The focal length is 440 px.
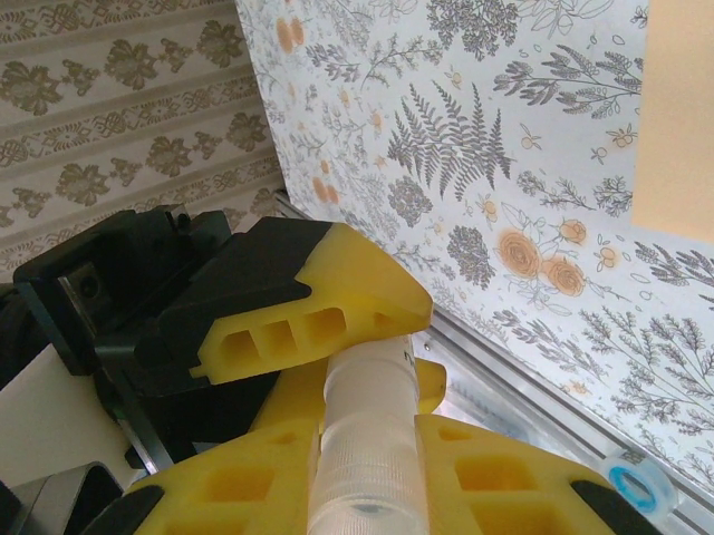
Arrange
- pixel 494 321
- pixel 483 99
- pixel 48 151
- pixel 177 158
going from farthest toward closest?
pixel 177 158 > pixel 48 151 > pixel 494 321 > pixel 483 99

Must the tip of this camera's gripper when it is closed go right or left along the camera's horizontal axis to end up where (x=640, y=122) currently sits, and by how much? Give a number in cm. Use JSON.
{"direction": "right", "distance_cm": 14.2}

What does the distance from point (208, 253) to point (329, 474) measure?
0.322ft

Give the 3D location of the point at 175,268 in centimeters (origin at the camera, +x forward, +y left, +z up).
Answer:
(14.3, 6.1, 0.0)

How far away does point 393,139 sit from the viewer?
16.47 inches

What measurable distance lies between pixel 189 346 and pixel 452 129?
0.290 meters

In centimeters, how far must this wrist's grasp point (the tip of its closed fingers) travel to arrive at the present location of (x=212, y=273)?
6.1

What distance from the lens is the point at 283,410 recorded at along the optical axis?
0.443ft

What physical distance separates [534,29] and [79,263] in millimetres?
258

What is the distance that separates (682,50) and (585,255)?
5.09 inches

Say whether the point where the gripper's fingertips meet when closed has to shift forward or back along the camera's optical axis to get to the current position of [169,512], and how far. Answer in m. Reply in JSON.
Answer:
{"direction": "back", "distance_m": 0.036}

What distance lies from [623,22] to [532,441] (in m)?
0.368

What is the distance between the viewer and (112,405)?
12.7 cm

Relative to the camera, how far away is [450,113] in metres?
0.336

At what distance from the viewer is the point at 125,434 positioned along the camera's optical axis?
13.7 cm

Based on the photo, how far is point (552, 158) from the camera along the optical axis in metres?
0.275

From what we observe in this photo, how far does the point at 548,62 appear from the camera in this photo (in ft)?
0.819

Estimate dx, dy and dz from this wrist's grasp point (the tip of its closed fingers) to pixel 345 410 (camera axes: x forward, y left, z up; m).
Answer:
(0.004, 0.005, 0.004)

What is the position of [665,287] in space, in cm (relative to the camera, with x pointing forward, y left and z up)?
(24.6, -17.4, -1.1)

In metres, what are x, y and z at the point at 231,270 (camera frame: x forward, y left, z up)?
(0.121, 0.036, -0.001)

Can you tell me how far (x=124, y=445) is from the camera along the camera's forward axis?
0.447 feet

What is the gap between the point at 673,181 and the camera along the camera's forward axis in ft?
0.716

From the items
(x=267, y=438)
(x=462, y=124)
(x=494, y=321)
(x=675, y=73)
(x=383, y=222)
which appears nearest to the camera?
(x=267, y=438)

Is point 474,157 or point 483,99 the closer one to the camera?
point 483,99

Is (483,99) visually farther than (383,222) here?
No

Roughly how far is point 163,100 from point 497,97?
572 millimetres

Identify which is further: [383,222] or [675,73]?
[383,222]
